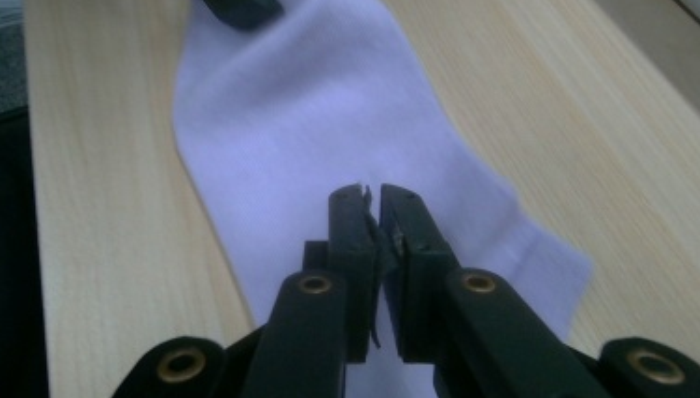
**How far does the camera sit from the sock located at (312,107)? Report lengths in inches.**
The sock located at (312,107) sits about 5.8 in away.

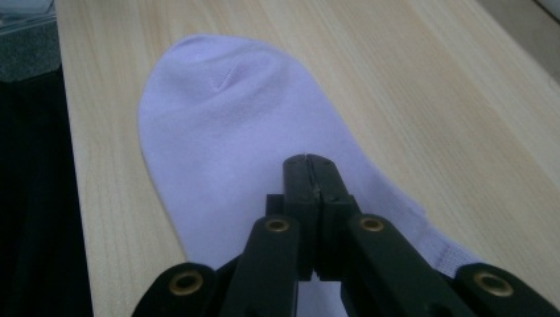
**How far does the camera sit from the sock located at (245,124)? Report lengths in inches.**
The sock located at (245,124) sits about 5.2 in away.

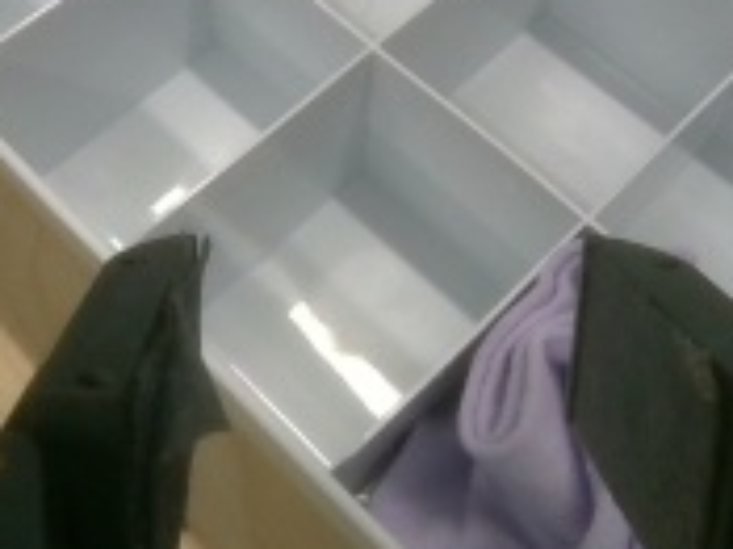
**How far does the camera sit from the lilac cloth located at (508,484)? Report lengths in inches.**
The lilac cloth located at (508,484) sits about 6.6 in away.

